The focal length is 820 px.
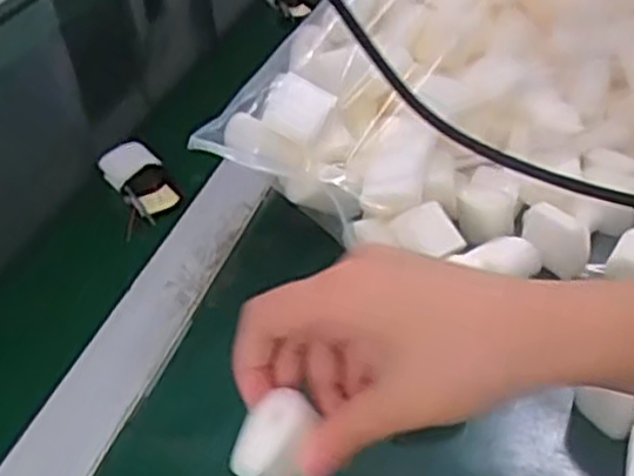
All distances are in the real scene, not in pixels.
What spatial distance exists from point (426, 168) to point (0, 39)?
105.9 cm

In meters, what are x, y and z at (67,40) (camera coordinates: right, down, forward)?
(-0.388, -0.307, 1.287)

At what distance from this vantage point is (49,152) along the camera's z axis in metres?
1.523

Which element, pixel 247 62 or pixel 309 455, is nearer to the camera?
pixel 309 455

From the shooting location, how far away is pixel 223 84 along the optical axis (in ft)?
4.352

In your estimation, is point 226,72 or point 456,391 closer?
point 456,391

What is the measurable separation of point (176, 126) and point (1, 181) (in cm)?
44.9

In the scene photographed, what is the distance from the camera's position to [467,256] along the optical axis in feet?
1.528

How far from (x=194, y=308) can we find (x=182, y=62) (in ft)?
4.380

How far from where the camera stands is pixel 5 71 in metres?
1.385

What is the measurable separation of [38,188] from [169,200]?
1122mm

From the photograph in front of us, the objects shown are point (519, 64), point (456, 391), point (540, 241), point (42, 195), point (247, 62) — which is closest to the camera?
point (456, 391)

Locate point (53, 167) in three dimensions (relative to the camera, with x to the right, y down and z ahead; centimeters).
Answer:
(-49.9, -13.3, 156.1)

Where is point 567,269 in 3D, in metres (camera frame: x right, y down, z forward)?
(0.145, 0.018, 0.470)

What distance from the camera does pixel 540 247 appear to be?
0.471 meters

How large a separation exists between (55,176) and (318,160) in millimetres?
1213

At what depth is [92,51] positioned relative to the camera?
131.1 centimetres

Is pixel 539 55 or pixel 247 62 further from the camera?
pixel 247 62

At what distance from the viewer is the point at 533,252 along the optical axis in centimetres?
46.5

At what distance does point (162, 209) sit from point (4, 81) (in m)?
0.953

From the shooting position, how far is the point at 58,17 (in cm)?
125.3

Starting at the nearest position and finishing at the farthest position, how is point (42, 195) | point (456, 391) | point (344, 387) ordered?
point (456, 391), point (344, 387), point (42, 195)

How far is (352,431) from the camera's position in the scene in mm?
295
